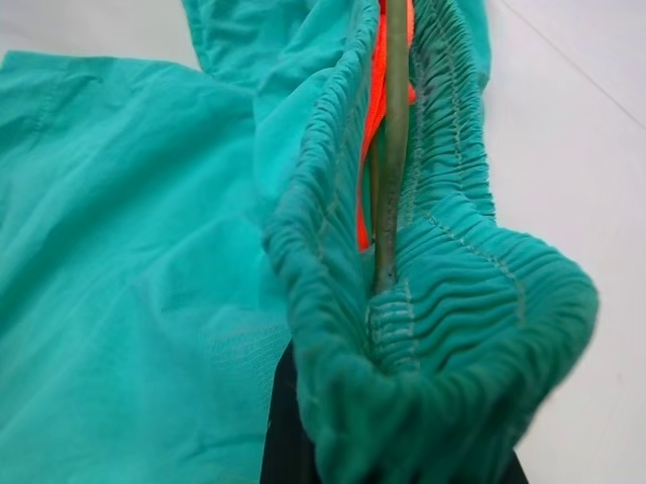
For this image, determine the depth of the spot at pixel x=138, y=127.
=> 0.181 meters
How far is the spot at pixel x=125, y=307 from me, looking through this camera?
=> 0.150 meters
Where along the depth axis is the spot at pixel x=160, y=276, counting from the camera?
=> 0.151 meters
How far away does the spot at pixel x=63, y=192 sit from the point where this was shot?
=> 0.168 meters
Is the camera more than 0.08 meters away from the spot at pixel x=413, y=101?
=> yes
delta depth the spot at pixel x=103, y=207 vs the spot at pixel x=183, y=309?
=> 0.027 meters
